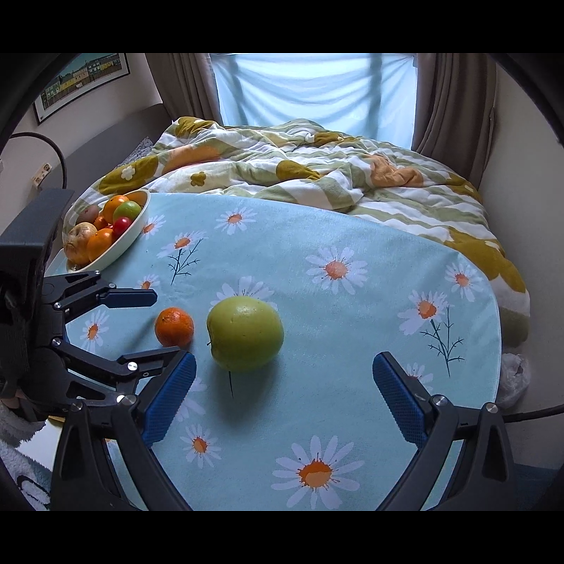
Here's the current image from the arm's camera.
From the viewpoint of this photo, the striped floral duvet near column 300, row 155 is 77.2 centimeters away.
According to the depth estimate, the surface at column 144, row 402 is 6.4 centimeters from the camera.
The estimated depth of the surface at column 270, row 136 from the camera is 79.0 centimeters.
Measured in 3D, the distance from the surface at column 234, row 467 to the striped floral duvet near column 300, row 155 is 96.8 centimeters.
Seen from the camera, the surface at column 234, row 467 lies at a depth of 11.8 centimeters.
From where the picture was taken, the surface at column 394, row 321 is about 17.0 centimeters away.
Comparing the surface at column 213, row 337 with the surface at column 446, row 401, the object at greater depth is the surface at column 213, row 337.
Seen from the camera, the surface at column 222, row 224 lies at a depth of 26.0 centimeters.
